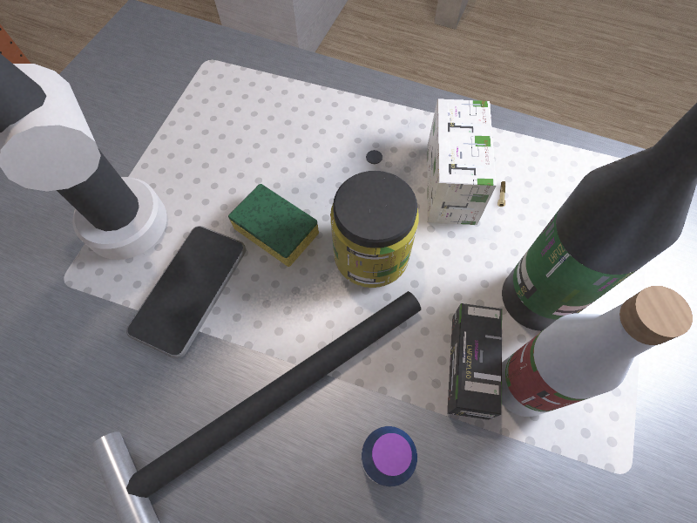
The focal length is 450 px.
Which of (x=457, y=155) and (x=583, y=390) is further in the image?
(x=457, y=155)

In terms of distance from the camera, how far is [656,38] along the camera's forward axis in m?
1.650

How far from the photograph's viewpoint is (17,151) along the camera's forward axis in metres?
0.357

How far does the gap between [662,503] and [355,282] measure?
13.85 inches

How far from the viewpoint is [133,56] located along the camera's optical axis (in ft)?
2.192

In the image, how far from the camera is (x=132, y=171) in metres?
0.579

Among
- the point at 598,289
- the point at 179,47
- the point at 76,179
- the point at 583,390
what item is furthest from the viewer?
the point at 179,47

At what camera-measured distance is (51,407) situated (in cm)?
45.7

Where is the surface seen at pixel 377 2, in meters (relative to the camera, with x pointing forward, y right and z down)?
(1.756, 0.113, -1.000)

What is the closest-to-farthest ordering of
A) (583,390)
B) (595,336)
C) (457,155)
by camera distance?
1. (595,336)
2. (583,390)
3. (457,155)

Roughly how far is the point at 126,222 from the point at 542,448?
488 millimetres

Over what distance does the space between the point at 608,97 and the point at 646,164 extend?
1509mm

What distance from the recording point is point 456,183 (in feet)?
1.533

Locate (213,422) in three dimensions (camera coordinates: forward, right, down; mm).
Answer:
(428, -127, 151)

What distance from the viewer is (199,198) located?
561mm

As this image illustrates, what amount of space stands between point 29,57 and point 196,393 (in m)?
1.789

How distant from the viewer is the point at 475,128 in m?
0.497

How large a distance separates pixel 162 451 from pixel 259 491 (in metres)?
0.102

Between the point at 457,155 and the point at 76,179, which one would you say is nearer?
the point at 76,179

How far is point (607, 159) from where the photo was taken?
57.7cm

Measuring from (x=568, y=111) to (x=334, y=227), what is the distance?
1.387 meters

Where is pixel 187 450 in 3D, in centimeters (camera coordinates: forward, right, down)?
(41.4, -14.6, 17.2)
